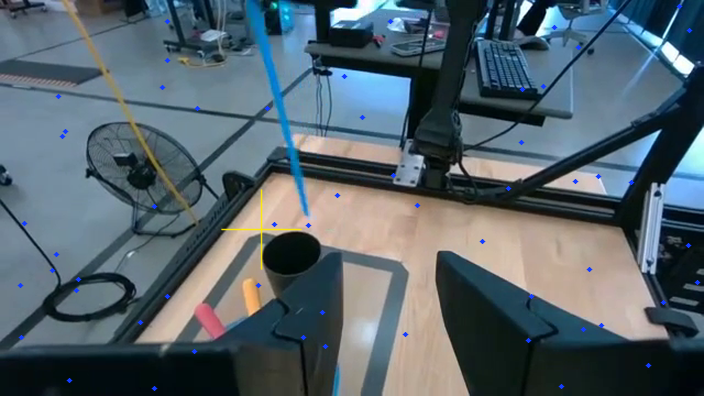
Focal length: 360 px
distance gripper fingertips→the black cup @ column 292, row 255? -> 39.9 centimeters
